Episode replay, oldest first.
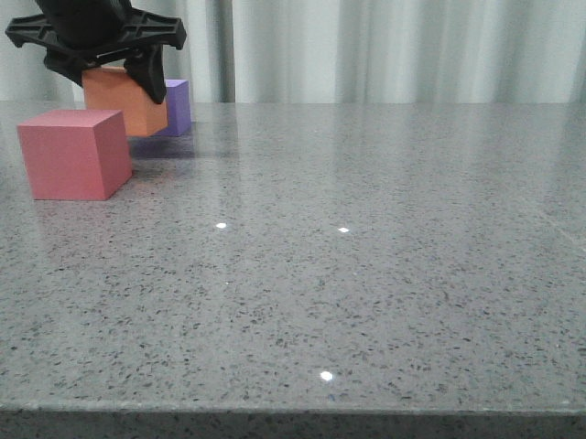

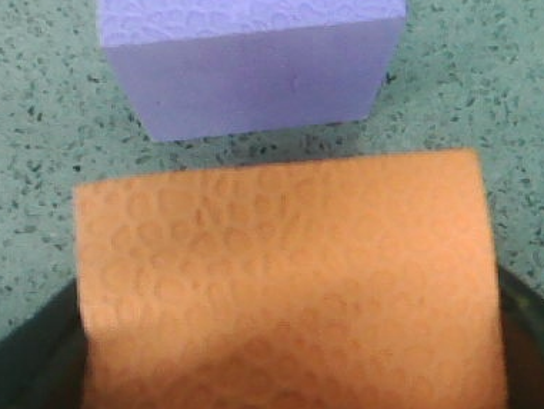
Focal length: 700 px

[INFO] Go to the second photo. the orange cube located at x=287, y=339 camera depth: 4 inches
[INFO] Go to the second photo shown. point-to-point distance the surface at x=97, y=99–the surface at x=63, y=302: 4 inches
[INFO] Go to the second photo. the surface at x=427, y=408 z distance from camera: 4 inches
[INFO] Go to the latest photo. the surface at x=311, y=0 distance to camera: 5 inches
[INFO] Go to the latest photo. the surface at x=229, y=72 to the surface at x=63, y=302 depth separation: 2 inches
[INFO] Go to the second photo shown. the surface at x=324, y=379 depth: 4 inches
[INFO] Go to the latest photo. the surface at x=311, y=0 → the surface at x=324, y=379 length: 3 inches
